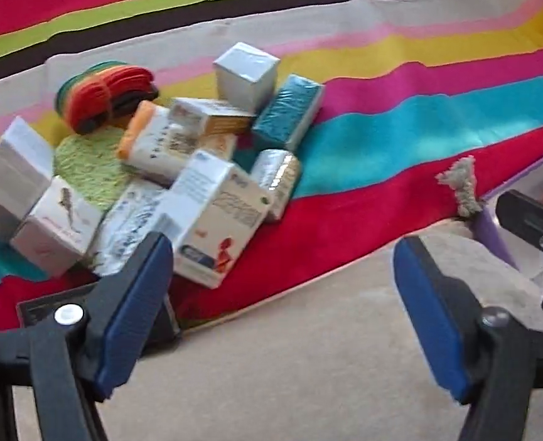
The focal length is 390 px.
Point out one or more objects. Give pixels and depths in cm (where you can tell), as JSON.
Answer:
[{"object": "striped blanket", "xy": [341, 10], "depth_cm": 38.1}, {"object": "dark flat box", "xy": [40, 311]}]

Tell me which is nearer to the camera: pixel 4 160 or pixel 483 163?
pixel 4 160

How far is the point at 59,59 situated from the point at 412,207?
0.354 metres

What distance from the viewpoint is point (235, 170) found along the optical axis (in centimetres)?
20.5

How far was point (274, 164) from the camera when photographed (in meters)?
0.255

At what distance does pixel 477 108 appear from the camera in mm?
328

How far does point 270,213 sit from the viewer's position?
0.246 meters

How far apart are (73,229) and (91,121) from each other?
0.095 meters

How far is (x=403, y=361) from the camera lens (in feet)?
0.511

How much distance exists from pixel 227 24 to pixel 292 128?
17.2 cm

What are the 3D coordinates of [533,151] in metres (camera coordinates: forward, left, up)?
(0.308, -0.253, 0.054)

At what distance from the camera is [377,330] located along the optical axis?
0.578 feet

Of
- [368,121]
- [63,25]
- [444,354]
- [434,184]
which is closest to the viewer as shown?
[444,354]

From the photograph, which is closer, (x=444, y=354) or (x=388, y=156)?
(x=444, y=354)

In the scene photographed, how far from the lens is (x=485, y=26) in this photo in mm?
392

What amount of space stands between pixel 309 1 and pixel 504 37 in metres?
0.258

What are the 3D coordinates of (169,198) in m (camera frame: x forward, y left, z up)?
(0.223, 0.060, 0.012)

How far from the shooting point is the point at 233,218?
0.706ft
